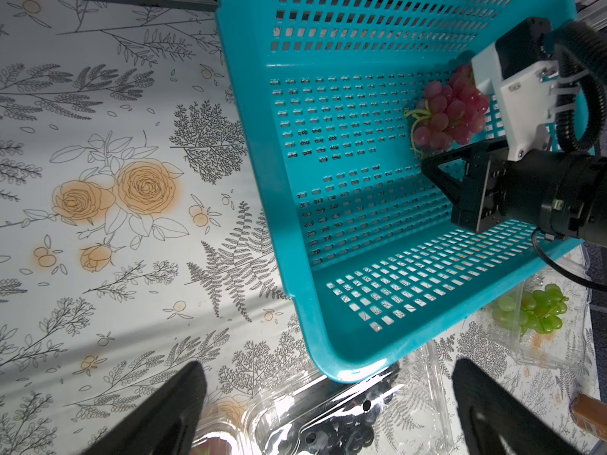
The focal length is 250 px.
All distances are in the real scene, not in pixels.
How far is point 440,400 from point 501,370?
126 mm

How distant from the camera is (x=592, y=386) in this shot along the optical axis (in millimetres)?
444

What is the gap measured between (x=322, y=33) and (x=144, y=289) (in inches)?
9.50

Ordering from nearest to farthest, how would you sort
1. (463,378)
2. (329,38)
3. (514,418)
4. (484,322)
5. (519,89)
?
1. (514,418)
2. (463,378)
3. (519,89)
4. (329,38)
5. (484,322)

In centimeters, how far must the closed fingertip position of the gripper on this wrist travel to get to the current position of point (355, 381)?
6.8

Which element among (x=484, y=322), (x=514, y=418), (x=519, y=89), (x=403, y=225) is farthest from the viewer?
(x=484, y=322)

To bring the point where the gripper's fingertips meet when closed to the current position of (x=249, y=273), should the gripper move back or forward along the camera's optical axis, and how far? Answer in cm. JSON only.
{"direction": "forward", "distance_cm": 13.9}

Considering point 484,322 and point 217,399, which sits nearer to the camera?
point 217,399

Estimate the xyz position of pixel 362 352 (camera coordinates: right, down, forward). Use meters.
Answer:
(0.037, 0.072, 0.155)

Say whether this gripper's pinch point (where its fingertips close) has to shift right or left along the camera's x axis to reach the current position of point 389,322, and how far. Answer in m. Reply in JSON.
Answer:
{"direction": "right", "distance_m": 0.051}

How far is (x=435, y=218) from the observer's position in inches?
11.89

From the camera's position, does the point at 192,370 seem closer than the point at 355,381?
Yes

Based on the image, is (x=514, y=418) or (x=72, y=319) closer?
(x=514, y=418)

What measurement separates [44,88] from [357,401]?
33.3 cm

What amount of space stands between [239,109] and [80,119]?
14.3 cm

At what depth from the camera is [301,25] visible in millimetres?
200

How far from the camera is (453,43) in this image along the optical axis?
275 mm

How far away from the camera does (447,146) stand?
10.88 inches

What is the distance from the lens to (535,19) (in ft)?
0.550

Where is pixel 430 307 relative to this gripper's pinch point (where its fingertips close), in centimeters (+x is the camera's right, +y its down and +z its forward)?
(8.4, 0.4, 8.3)

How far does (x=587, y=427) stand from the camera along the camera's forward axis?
1.315 ft

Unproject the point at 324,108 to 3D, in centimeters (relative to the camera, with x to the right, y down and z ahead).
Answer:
(2.3, -11.2, 25.5)

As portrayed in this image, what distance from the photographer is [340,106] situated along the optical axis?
261 millimetres

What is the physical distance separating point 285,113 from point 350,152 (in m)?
0.075

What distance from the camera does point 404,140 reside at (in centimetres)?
28.8

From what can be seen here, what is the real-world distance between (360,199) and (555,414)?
50.9 centimetres

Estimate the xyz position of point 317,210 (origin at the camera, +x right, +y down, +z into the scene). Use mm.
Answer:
(15, -16, 255)
